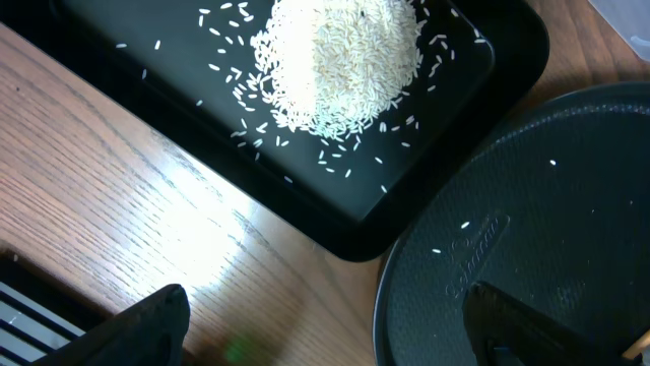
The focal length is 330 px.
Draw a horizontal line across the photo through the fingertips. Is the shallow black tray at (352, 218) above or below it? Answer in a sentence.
The shallow black tray at (352, 218) appears above the fingertips in the photo.
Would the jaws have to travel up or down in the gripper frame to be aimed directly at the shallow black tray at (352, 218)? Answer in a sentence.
Shift down.
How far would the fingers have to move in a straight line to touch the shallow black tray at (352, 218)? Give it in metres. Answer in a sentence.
It's 0.158 meters.
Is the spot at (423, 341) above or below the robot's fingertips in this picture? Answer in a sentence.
In the picture, the spot at (423, 341) is below the robot's fingertips.
